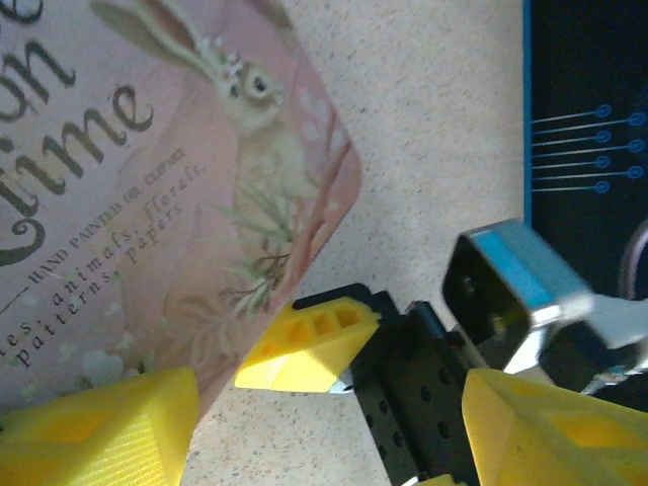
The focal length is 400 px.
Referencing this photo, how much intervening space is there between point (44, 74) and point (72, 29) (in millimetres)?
12

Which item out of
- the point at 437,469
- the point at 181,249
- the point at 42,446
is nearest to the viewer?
the point at 42,446

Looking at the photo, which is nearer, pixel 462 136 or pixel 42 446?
pixel 42 446

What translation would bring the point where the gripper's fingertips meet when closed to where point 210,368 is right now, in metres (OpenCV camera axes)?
(-0.034, 0.002, 0.019)

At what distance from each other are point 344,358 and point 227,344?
0.079 m

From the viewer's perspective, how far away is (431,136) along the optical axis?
378 mm

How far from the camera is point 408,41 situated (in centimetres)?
34.2

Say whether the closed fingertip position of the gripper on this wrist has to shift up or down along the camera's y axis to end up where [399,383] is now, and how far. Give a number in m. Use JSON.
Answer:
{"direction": "down", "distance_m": 0.033}

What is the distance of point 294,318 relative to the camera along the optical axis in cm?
17.2

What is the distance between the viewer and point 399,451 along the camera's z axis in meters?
0.180

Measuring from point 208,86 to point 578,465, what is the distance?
0.113 m

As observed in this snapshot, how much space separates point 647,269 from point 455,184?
367 mm

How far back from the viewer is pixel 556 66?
0.608m

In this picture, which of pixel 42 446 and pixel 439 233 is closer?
pixel 42 446

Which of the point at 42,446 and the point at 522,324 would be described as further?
the point at 522,324

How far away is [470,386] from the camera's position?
3.50 inches

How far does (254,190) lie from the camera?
0.120 meters

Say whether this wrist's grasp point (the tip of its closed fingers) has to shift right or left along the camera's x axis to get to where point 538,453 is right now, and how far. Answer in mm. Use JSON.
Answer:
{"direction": "right", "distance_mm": 33}

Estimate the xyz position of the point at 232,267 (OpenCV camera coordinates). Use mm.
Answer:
(-27, 7, 115)

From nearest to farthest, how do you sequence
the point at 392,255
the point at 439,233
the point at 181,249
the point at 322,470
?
the point at 181,249 < the point at 322,470 < the point at 392,255 < the point at 439,233

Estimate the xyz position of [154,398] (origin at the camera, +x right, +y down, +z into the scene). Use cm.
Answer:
(-3.2, 2.9, 7.3)

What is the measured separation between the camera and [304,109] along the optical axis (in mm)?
134

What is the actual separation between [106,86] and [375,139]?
244 millimetres

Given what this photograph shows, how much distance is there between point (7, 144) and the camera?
76 millimetres

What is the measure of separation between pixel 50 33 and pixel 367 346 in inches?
6.12

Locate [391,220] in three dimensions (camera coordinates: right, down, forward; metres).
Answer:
(0.056, -0.019, 0.331)

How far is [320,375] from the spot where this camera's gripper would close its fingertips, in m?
0.095
